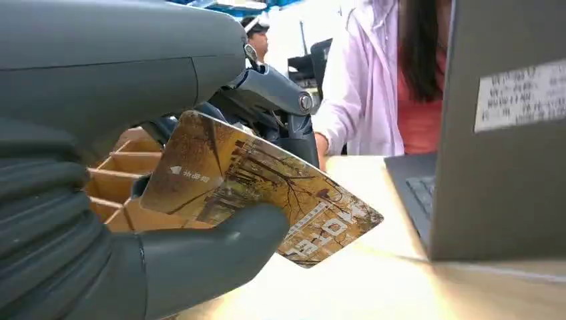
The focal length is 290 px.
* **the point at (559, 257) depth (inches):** 9
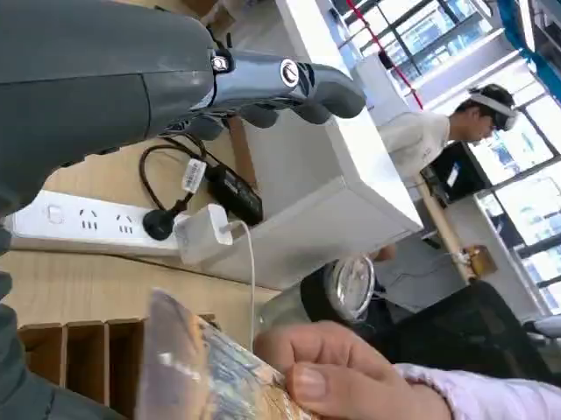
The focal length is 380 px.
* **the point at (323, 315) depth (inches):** 21
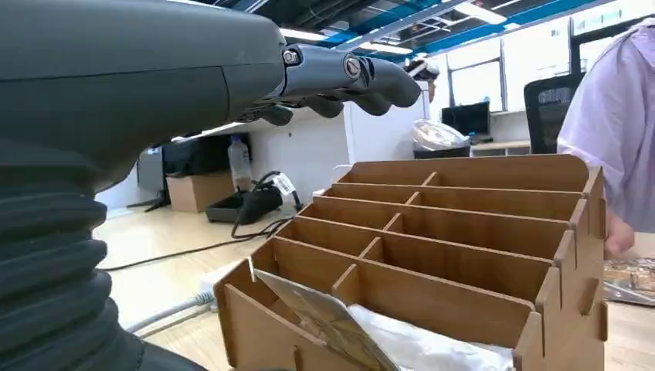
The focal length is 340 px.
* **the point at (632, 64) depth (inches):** 24
